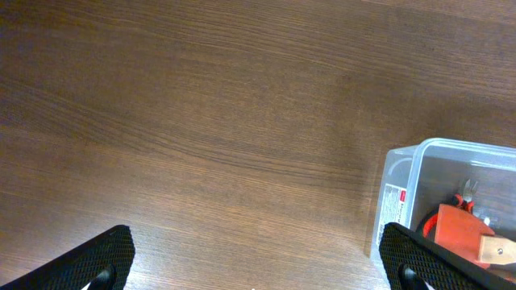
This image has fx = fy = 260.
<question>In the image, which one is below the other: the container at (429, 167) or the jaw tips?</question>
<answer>the jaw tips</answer>
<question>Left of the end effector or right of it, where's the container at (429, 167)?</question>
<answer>right</answer>
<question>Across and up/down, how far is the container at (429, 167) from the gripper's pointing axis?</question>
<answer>right 9.4in / down 4.6in</answer>
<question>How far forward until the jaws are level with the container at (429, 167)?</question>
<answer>9.5in</answer>
